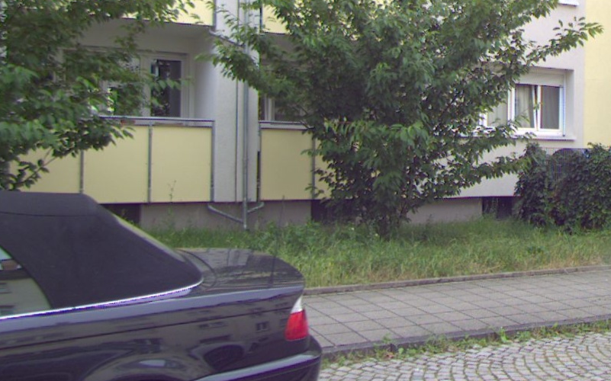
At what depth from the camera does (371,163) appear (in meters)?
9.52

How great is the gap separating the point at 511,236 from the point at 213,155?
5.31m

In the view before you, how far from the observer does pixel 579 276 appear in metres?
8.29

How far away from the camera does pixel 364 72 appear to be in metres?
9.13

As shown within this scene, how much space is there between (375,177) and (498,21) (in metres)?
2.86

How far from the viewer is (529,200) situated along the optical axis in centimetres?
1263

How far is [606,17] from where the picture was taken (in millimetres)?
15612

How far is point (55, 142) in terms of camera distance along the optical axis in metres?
8.90

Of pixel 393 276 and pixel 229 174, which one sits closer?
pixel 393 276

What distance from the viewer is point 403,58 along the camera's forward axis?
8881 millimetres

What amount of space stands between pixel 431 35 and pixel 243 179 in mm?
4420

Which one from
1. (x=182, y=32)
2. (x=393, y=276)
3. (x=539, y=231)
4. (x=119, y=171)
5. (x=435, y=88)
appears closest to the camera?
(x=393, y=276)

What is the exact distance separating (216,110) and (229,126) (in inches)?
13.3

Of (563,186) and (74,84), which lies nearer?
(74,84)

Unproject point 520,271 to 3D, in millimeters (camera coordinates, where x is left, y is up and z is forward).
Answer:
(-2550, -934, 8689)

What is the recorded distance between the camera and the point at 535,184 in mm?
12568

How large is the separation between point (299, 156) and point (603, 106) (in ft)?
23.4

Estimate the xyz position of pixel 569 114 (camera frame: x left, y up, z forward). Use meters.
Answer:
(-5.63, 1.54, 15.35)

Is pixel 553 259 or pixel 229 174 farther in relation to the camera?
pixel 229 174

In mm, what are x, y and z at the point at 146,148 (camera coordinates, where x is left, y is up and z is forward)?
(2436, 648, 12422)

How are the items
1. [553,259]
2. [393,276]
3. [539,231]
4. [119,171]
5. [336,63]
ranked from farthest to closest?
[119,171]
[539,231]
[336,63]
[553,259]
[393,276]

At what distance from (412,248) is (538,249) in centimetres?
169

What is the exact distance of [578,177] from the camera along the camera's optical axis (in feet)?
38.0
